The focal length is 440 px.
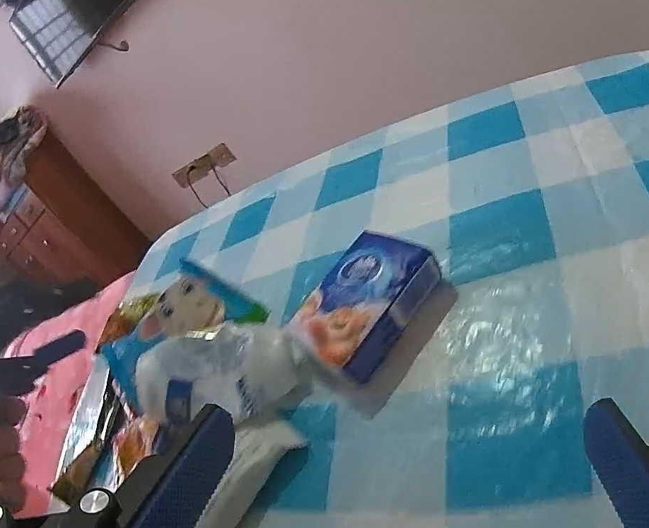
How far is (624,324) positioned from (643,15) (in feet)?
4.348

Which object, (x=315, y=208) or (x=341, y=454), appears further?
(x=315, y=208)

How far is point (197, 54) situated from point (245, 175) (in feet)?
1.829

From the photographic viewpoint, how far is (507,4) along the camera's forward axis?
1017 millimetres

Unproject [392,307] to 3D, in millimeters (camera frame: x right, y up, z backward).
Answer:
(32, -21, -203)

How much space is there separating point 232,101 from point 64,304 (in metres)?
1.409

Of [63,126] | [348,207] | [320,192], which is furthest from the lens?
[63,126]

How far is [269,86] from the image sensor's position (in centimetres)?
144.4

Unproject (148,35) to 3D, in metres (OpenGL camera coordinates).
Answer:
(-0.691, 0.833, -1.366)

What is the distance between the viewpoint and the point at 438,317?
8.22 inches

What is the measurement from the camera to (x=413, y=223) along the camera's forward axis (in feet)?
0.877

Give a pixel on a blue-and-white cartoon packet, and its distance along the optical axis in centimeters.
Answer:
(198, 299), 26.8 centimeters

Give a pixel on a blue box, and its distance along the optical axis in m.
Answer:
[371,306], 0.206 m

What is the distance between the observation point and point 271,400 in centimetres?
22.5

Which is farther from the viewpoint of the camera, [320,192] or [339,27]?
[339,27]

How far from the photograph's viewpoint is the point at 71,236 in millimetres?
1865

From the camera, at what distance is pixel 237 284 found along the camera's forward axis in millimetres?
344

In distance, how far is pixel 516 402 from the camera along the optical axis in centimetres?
15.6

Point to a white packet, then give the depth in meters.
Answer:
(226,497), 0.190 meters

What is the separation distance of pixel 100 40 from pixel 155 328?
5.516 ft
